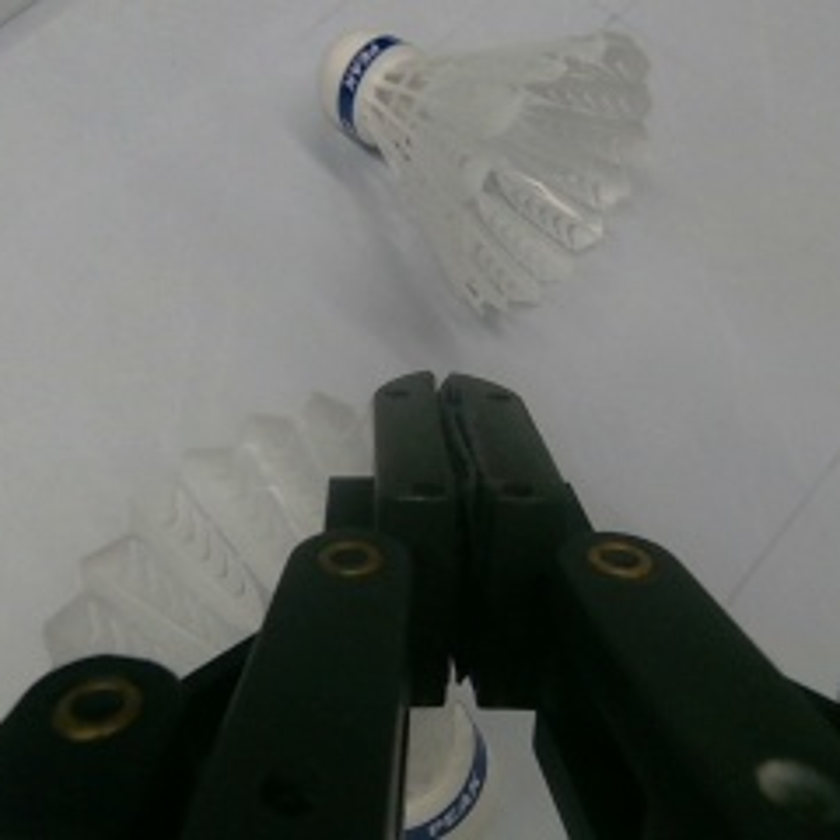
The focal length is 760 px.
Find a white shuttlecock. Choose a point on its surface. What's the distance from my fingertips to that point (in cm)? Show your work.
Where the fingertips would meet: pixel (440, 464), depth ≈ 11.2 cm
White shuttlecock: pixel (502, 131), depth ≈ 14.1 cm
Forward = object depth − fingertip depth = 14.1 − 11.2 = 2.9 cm
Right of the fingertips ≈ 1.4 cm
Down from the fingertips ≈ -6.0 cm
Distance = √(forward² + right² + down²) = √(2.9² + 1.4² + (-6.0)²) = 6.8 cm
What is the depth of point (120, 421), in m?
0.179
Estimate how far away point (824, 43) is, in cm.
22.3
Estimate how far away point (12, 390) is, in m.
0.181
